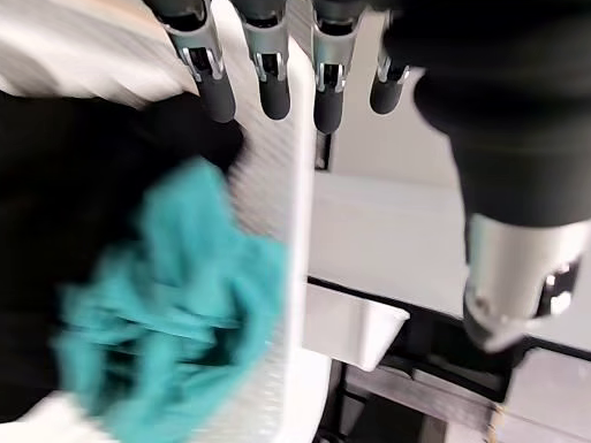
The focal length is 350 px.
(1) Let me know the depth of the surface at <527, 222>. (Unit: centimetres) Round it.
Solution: about 8 cm
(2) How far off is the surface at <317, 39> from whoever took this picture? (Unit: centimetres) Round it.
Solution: about 12 cm
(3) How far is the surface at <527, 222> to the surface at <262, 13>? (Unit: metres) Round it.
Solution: about 0.09 m
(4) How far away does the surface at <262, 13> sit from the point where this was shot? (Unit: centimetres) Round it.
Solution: about 10 cm
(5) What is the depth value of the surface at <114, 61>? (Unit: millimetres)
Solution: about 224 mm
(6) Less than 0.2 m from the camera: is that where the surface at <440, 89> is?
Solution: yep
